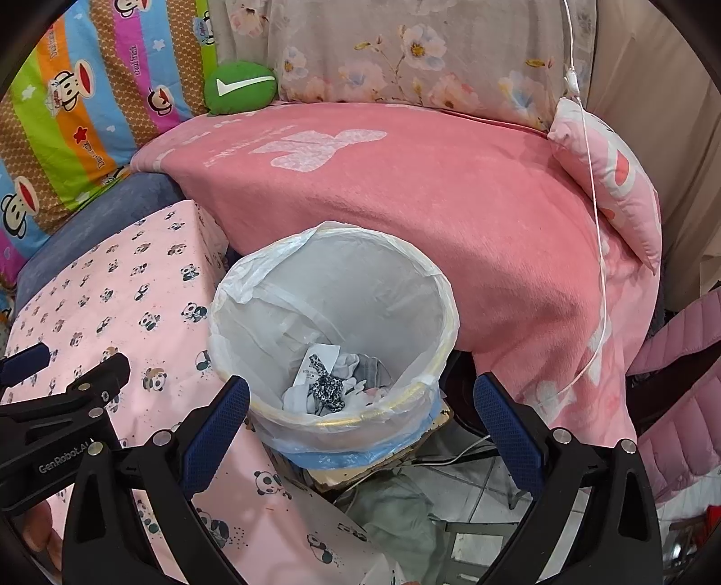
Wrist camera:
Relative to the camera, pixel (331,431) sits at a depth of 18.8 centimetres.
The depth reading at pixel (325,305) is 42.7 centimetres.
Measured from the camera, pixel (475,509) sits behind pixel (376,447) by 43.1 centimetres.
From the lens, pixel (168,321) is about 26.9 centimetres away.
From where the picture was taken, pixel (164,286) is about 30.7 centimetres away.
